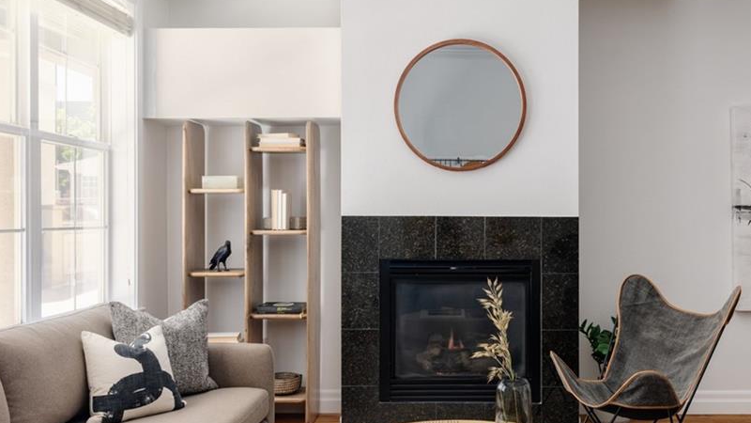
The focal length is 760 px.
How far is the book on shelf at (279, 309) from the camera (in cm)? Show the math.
Endpoints: (253, 308), (306, 308)
True span ≈ 30.3 cm
Apparent span = 306 − 253 = 53 px
Distance = focal length × true span / apparent span = 760 × 30.3 / 53 = 434.5 cm
